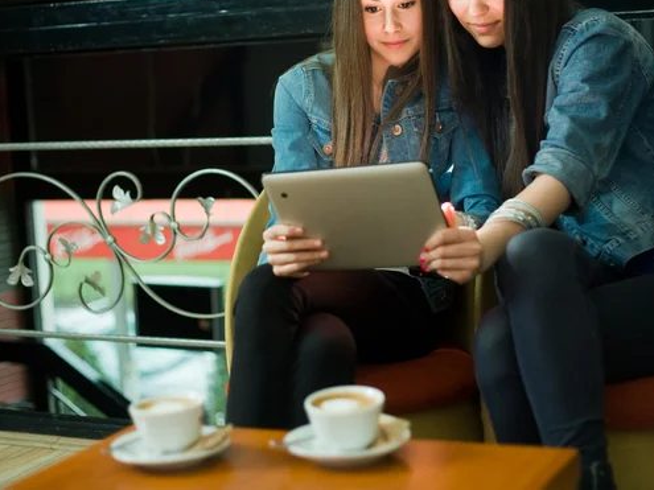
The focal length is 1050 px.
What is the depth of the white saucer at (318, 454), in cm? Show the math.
Edges: (286, 451), (411, 432)
Actual size: about 13.2 cm
Apparent size = sqrt((411 - 286)^2 + (451 - 432)^2) = 126 px
Depth = focal length * actual size / apparent size = 1050 * 13.2 / 126 = 110.0 cm
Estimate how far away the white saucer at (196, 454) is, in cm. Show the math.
Edges: (108, 451), (230, 443)
Actual size: about 12.8 cm
Apparent size = sqrt((230 - 108)^2 + (451 - 443)^2) = 122 px
Depth = focal length * actual size / apparent size = 1050 * 12.8 / 122 = 110.2 cm
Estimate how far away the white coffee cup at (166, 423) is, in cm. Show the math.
Edges: (128, 412), (203, 412)
Actual size: about 7.9 cm
Apparent size = 203 - 128 = 75 px
Depth = focal length * actual size / apparent size = 1050 * 7.9 / 75 = 110.6 cm
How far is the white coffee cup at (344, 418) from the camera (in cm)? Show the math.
Edges: (304, 408), (383, 408)
Actual size: about 8.1 cm
Apparent size = 383 - 304 = 79 px
Depth = focal length * actual size / apparent size = 1050 * 8.1 / 79 = 107.7 cm
